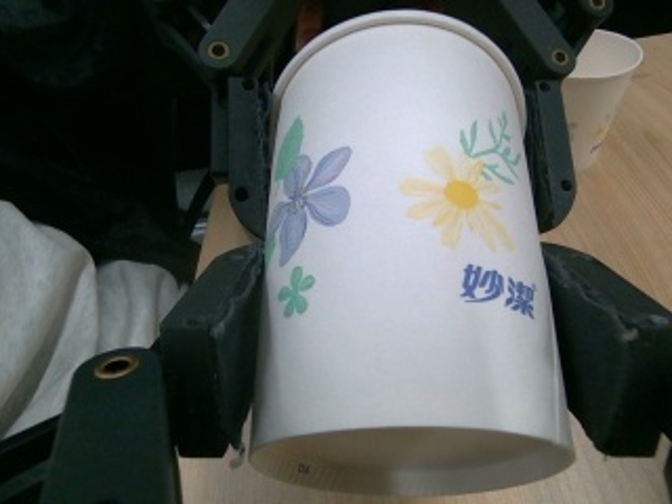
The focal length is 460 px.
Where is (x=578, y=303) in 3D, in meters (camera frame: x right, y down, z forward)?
(0.040, 0.008, 0.072)

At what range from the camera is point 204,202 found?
1.305 feet

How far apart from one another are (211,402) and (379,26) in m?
0.076

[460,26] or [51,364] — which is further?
[51,364]

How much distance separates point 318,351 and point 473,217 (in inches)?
1.28

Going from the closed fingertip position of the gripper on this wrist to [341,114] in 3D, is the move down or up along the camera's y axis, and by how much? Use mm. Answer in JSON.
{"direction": "up", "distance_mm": 34}

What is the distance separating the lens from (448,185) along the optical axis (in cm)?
7.4

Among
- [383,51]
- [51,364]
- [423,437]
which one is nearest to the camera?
[423,437]

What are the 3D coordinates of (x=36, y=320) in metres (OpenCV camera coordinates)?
(-0.146, 0.033, 0.230)

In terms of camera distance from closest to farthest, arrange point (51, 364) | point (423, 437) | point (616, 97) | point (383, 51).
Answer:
point (423, 437) < point (383, 51) < point (51, 364) < point (616, 97)

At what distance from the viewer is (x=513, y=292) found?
0.071 metres

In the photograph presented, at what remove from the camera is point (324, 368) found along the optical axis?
6.6 centimetres

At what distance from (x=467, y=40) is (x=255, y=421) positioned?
0.082 metres

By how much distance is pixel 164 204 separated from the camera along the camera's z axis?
37.7 cm

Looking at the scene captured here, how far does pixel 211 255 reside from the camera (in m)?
0.330

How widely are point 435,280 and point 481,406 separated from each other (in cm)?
1.9

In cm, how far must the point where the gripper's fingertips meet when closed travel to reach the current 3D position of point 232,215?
26.5

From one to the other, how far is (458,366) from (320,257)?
0.089 feet

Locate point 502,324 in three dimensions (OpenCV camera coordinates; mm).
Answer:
(25, 11, 67)

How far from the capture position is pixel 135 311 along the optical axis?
29.1 cm

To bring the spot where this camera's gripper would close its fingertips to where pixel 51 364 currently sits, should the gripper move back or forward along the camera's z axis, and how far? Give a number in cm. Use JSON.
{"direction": "forward", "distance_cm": 12.5}

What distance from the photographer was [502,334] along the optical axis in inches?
2.62

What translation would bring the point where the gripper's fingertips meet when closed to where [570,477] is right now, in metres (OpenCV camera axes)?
(0.086, 0.090, 0.079)

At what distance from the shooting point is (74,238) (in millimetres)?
318

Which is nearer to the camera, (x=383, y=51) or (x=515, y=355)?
(x=515, y=355)

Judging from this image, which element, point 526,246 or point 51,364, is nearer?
point 526,246
